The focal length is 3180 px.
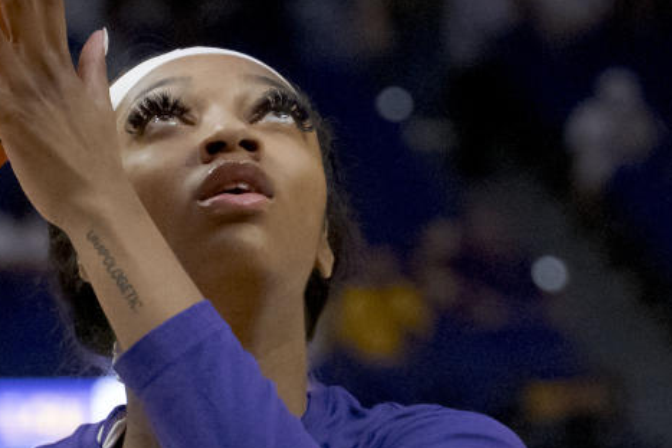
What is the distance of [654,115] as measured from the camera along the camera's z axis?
20.6 metres

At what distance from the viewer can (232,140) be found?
3751mm

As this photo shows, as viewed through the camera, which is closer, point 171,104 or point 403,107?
point 171,104

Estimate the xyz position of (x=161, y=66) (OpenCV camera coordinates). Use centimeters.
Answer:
(-22, -20, 400)

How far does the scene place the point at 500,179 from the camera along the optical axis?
20.1 m

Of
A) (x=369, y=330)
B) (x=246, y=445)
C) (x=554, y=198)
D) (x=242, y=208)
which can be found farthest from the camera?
(x=554, y=198)

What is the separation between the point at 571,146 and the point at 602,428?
290 cm

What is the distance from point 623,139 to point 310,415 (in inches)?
647

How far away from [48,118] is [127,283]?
0.18 metres

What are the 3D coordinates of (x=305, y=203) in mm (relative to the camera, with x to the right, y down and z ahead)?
(-36, -24, 3826)

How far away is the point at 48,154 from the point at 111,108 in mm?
155

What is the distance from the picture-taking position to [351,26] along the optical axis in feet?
66.4

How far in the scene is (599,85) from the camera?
68.0 feet

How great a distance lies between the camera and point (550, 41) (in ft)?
69.6

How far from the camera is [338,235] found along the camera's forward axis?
4.62m

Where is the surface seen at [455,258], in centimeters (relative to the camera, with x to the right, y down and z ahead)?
(68, 20, 1827)

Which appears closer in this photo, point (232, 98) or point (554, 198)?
point (232, 98)

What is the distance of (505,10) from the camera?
68.2 feet

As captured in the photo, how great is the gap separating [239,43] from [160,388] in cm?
1663

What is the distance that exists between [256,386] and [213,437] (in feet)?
0.33

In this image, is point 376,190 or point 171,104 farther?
point 376,190

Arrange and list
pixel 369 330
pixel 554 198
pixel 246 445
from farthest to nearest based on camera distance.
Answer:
pixel 554 198 → pixel 369 330 → pixel 246 445

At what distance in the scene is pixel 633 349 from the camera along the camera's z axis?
1990 cm
